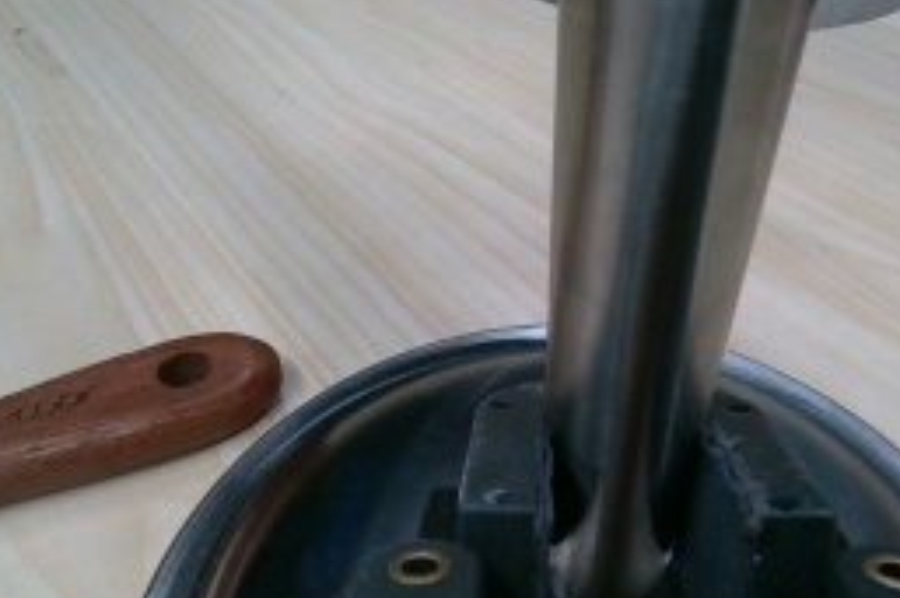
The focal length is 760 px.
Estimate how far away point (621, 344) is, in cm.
7.1
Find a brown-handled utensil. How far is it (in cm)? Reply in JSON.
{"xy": [145, 407], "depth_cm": 14.2}
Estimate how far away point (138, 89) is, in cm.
25.8
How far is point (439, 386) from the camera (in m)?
0.16
